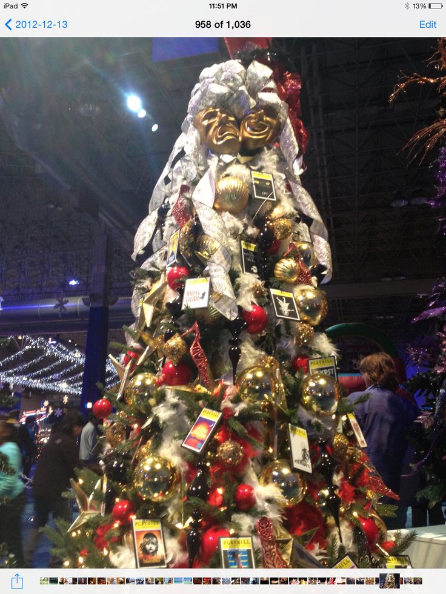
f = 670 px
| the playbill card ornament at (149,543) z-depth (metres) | 2.93 |
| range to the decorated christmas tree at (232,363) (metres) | 3.26 |
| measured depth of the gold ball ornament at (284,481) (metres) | 3.01 |
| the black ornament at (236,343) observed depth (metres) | 3.28 |
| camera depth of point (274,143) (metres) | 3.88 |
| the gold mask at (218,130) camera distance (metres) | 3.67 |
